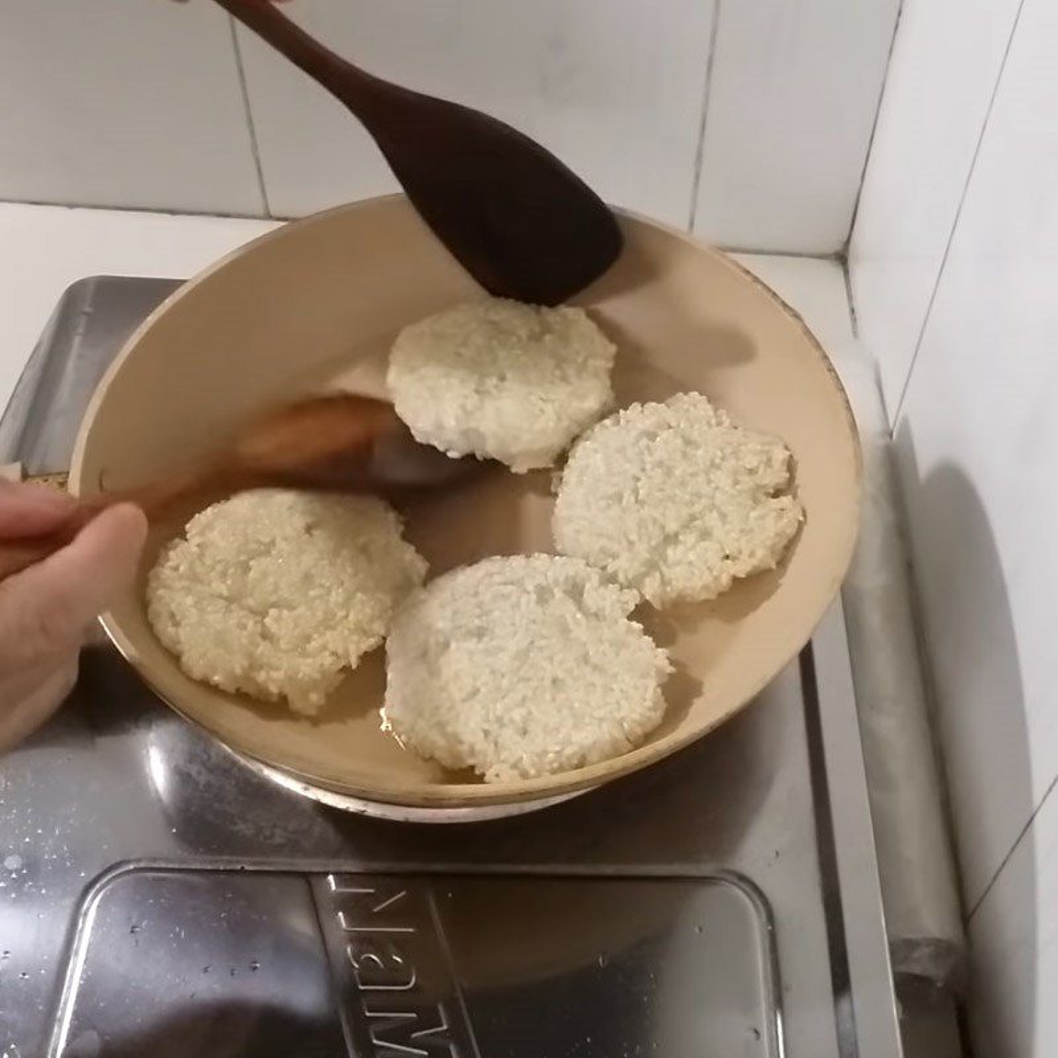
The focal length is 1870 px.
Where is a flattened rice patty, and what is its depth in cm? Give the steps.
Pixel: (523, 668)
Opposite edges: (388, 671), (668, 668)
Span in pixels = sqrt((668 - 388)^2 + (671 - 668)^2) = 280 px
True span ≈ 9.5 cm
Depth = focal length * true span / span in pixels = 1870 * 9.5 / 280 = 63.4 cm
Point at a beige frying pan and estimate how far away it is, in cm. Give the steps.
Pixel: (345, 339)
Opposite edges: (81, 429), (858, 497)
Span in pixels = sqrt((858 - 81)^2 + (497 - 429)^2) = 780 px
True span ≈ 29.0 cm
Depth = focal length * true span / span in pixels = 1870 * 29.0 / 780 = 69.5 cm
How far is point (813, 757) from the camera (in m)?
0.652
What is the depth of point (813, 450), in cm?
66.7
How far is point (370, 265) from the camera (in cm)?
72.5
